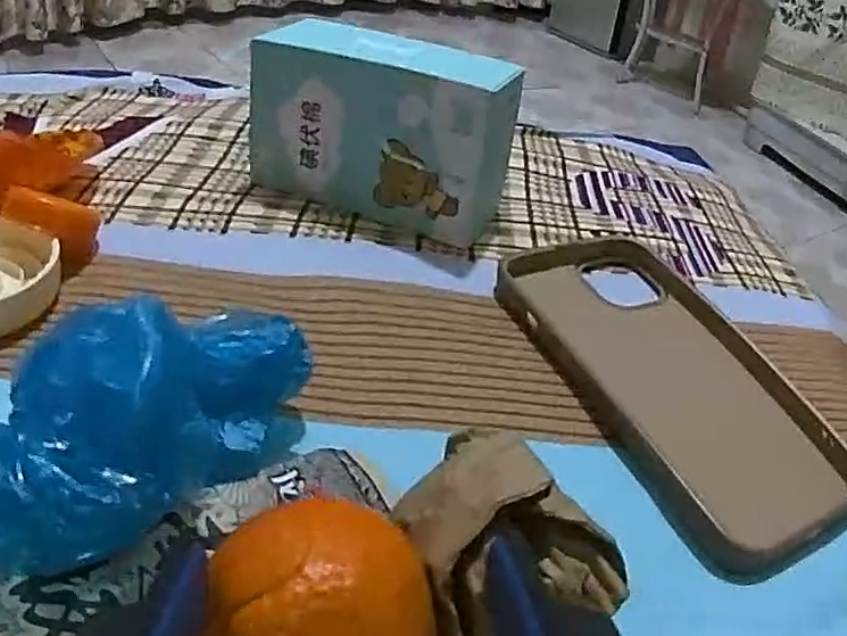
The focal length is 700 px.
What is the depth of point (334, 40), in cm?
27.3
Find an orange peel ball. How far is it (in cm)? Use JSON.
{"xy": [318, 618], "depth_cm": 11.1}
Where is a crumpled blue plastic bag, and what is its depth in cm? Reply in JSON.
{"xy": [111, 434], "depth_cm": 13.0}
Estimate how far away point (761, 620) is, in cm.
15.6
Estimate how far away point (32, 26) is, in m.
1.929
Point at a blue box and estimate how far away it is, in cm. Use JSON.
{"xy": [380, 131], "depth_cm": 27.0}
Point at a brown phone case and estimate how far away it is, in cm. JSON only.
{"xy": [682, 382], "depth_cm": 22.3}
